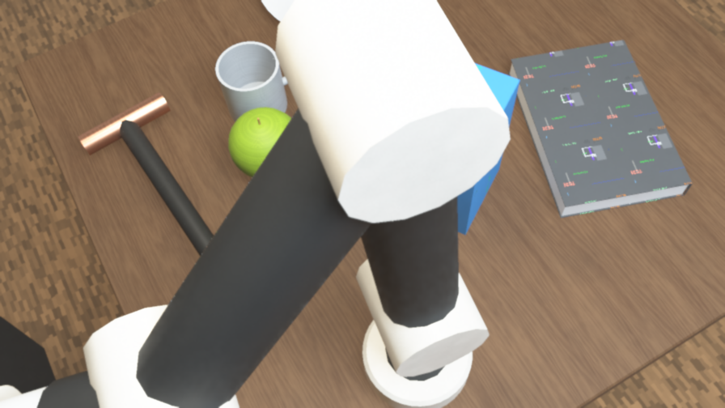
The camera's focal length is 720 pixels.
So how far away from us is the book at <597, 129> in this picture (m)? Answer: 0.835m.
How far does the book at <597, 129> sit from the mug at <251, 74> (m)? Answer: 0.424m.
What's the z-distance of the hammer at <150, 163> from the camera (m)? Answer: 0.839m.
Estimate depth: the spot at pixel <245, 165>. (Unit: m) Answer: 0.804m.
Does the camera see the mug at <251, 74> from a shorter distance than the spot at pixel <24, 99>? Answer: Yes.
